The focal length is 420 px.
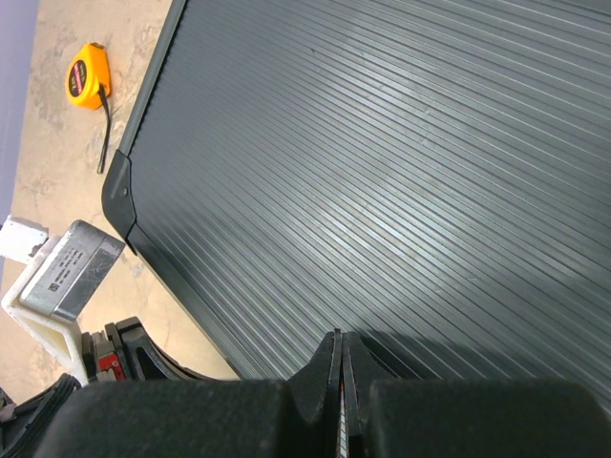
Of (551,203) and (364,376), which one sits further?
(551,203)

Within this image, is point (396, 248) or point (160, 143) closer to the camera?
point (396, 248)

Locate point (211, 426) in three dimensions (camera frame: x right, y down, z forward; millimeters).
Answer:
(-7, 15, 32)

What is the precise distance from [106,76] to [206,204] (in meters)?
0.341

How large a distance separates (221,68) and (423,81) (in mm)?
107

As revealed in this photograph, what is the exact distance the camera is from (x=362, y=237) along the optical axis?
15.2cm

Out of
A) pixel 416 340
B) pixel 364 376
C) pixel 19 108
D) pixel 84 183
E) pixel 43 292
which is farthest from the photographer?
pixel 19 108

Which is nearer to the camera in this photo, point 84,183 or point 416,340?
point 416,340

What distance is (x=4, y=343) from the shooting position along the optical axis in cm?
62.3

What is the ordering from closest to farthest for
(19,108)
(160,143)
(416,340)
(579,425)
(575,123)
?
(579,425) → (575,123) → (416,340) → (160,143) → (19,108)

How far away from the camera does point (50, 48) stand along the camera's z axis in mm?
566

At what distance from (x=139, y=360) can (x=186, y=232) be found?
0.068m

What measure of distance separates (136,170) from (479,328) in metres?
0.202

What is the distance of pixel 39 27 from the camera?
589mm

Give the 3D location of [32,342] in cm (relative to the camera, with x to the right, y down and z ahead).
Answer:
(-35.0, 14.6, 56.8)

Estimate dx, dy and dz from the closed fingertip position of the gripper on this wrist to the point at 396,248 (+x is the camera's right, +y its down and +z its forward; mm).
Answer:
(19, -31, -2)

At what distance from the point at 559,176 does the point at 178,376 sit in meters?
0.201

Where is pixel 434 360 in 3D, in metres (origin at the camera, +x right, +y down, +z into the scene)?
(0.043, 0.043, 0.132)

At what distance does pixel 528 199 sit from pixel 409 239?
0.132ft

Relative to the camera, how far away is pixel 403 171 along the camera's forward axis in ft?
0.469

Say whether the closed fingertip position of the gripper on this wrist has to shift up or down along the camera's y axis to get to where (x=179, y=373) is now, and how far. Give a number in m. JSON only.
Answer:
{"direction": "down", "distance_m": 0.040}

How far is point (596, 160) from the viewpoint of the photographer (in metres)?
0.107

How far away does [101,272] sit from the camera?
0.655 ft

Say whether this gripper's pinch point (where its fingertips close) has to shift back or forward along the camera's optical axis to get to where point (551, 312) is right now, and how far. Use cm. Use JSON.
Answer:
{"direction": "back", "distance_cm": 3.4}

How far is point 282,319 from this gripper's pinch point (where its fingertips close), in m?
0.037

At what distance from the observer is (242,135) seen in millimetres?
193

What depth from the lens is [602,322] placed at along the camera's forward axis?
103 millimetres
